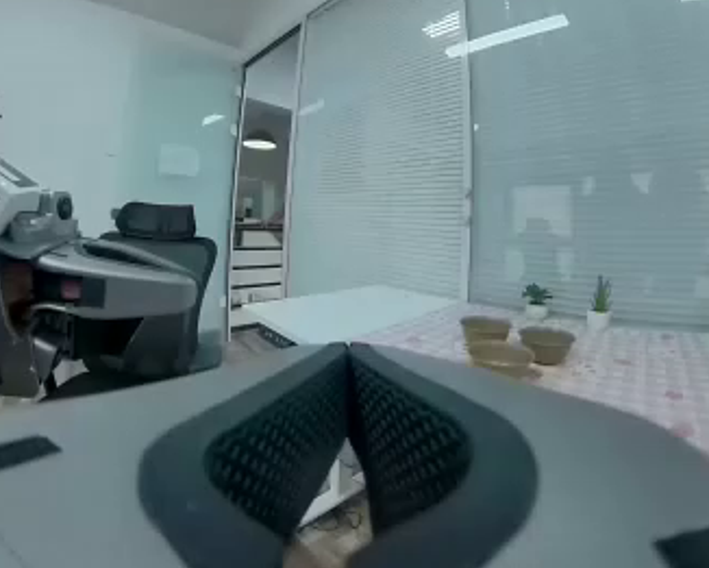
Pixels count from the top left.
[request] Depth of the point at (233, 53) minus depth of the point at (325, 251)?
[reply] With the point at (325, 251) set to zero depth, the point at (233, 53) sits at 0.64 m.
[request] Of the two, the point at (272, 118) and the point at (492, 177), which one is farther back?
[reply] Ranking the point at (272, 118) and the point at (492, 177) by depth, the farther comes out as the point at (272, 118).
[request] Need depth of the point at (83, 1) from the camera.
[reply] Relative to the camera, the point at (83, 1) sits at a depth of 1.38 m.
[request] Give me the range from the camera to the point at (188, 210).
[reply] In this image, the depth of the point at (188, 210) is roughly 1.33 m.
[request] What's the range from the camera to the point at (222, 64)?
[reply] From the lens, the point at (222, 64) is about 2.27 m away.
